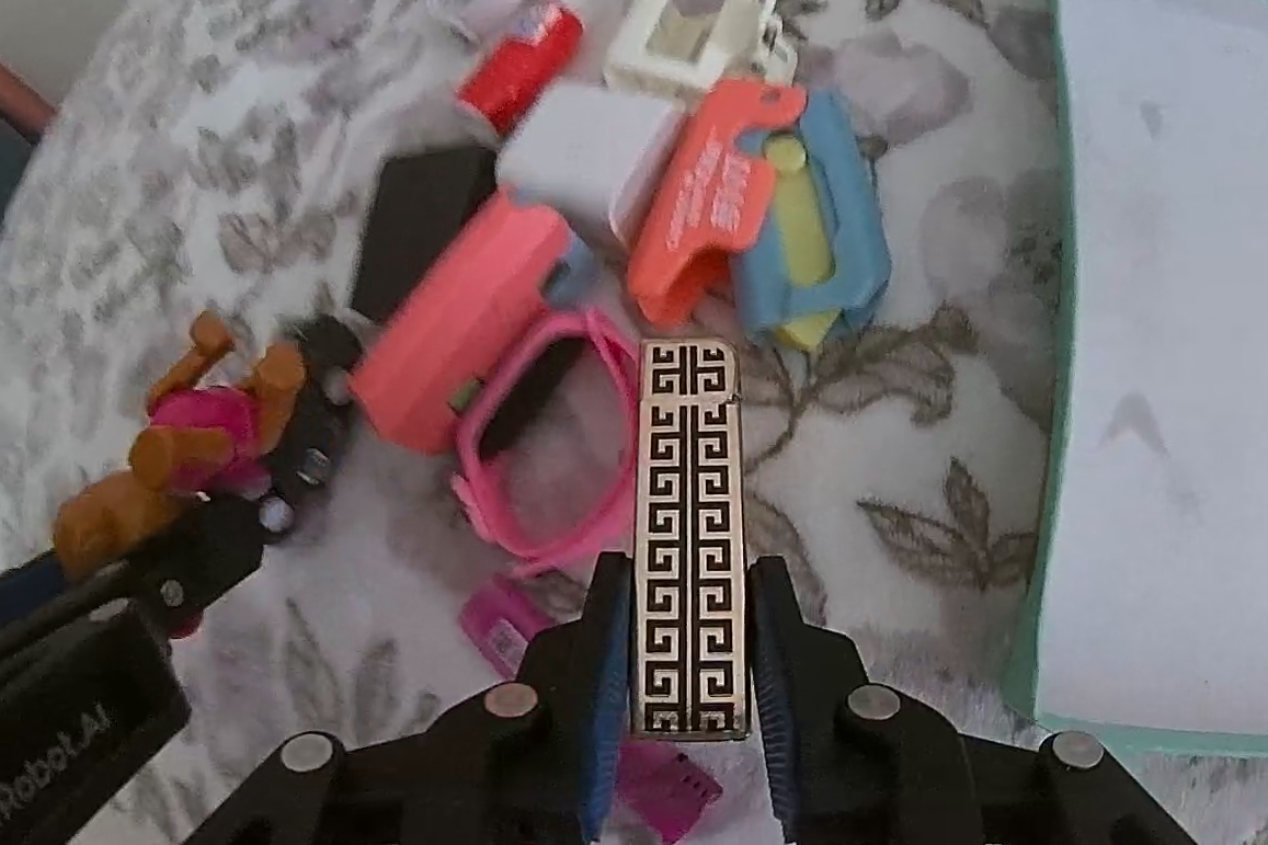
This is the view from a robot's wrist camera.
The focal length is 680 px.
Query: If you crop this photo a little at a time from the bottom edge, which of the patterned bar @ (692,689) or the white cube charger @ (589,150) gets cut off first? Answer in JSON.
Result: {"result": "the patterned bar"}
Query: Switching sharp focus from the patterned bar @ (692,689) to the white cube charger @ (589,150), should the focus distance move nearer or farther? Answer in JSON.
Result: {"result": "farther"}
